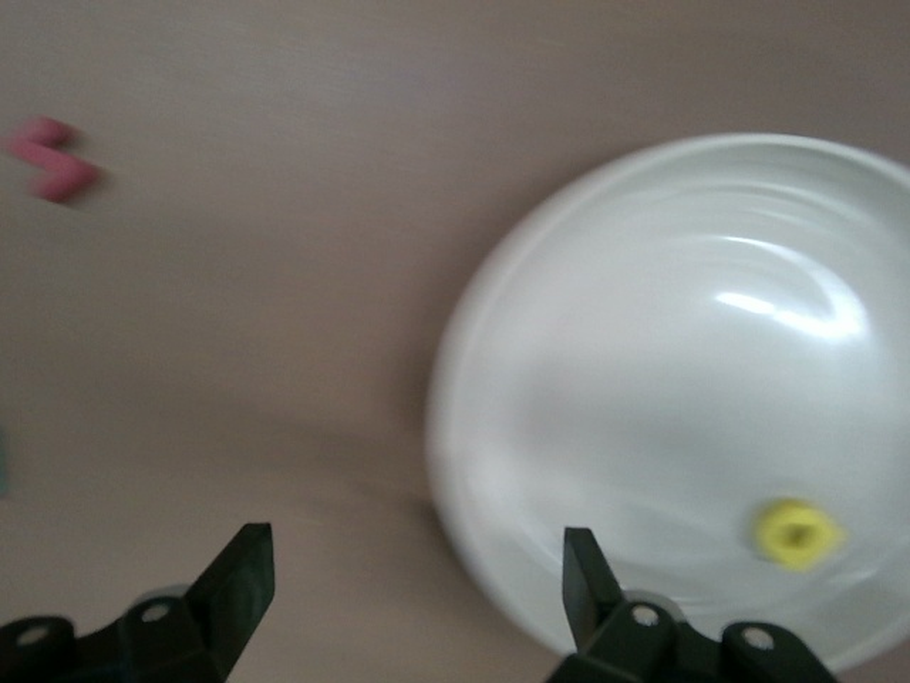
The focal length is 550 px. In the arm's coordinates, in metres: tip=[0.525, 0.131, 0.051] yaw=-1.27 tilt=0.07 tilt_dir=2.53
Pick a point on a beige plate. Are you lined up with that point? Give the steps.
Beige plate: pixel (683, 372)
Going straight down, the gripper lands at: (438, 469)
Error right in the picture ≈ 0.092 m
Error up in the picture ≈ 0.041 m
Picture right, in the arm's axes = (cos(yaw), sin(yaw)) = (cos(-1.27), sin(-1.27)) = (0.296, -0.955)
Picture up, in the arm's axes = (-sin(yaw), cos(yaw)) = (0.955, 0.296)
Move = error right × picture right + error up × picture up = 0.092 × (0.296, -0.955) + 0.041 × (0.955, 0.296) = (0.066, -0.076) m
Target = tip + move = (0.525, 0.131) + (0.066, -0.076) = (0.591, 0.055) m
Length of the move = √(0.066² + (-0.076)²) = 0.101 m
Lined up (within 0.02 m)? 0.101 ≥ 0.02, so no
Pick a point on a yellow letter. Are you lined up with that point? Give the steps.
Yellow letter: pixel (796, 534)
Going straight down, the gripper lands at: (438, 469)
Error right in the picture ≈ 0.137 m
Error up in the picture ≈ -0.023 m
Picture right, in the arm's axes = (cos(yaw), sin(yaw)) = (cos(-1.27), sin(-1.27)) = (0.296, -0.955)
Picture up, in the arm's axes = (-sin(yaw), cos(yaw)) = (0.955, 0.296)
Move = error right × picture right + error up × picture up = 0.137 × (0.296, -0.955) + (-0.023) × (0.955, 0.296) = (0.019, -0.138) m
Target = tip + move = (0.525, 0.131) + (0.019, -0.138) = (0.544, -0.007) m
Length of the move = √(0.019² + (-0.138)²) = 0.139 m
Lined up (within 0.02 m)? 0.139 ≥ 0.02, so no
